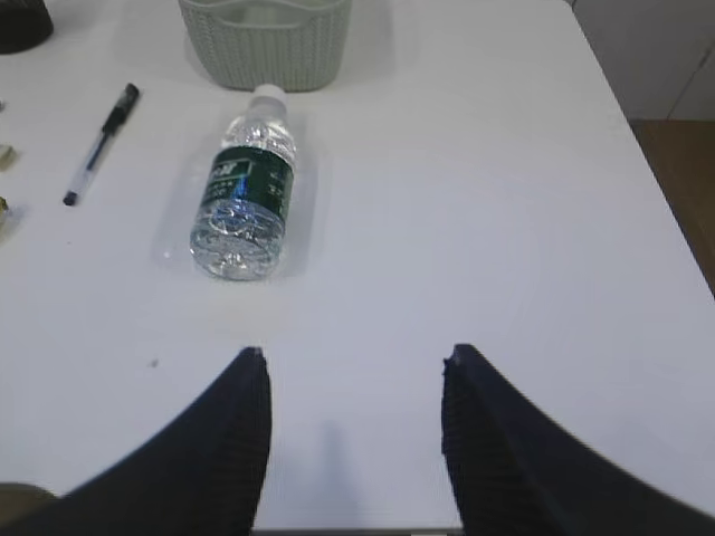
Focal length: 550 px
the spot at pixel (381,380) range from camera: 35.0 centimeters
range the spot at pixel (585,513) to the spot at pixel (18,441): 34.9 centimeters
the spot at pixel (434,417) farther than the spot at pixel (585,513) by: 27.4 centimeters
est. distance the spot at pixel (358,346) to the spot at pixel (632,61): 152.2 centimeters
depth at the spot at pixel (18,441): 31.8 centimeters
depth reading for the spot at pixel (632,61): 154.3 centimeters
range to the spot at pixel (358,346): 36.3 centimeters
